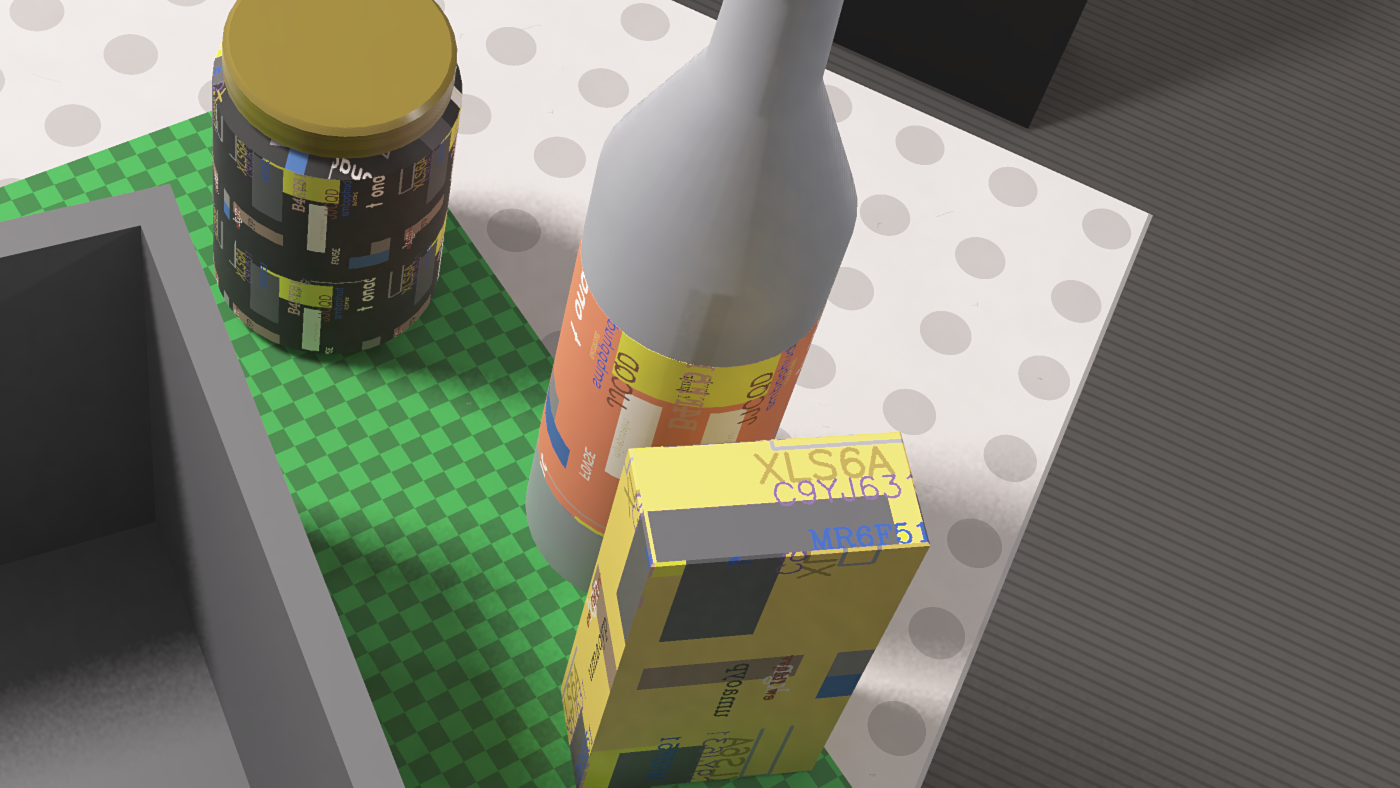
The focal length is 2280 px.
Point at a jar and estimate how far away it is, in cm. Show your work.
Location: (332, 166)
Endpoints: (213, 177), (451, 177)
Apparent span = 451 - 213 = 238 px
Physical span ≈ 7.9 cm
Distance = focal length * physical span / apparent span = 2280 * 7.9 / 238 = 75.7 cm
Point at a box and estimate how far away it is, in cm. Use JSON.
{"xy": [737, 605], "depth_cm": 64.5}
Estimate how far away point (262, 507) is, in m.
0.589
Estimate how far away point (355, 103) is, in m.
0.722
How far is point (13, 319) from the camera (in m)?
0.642
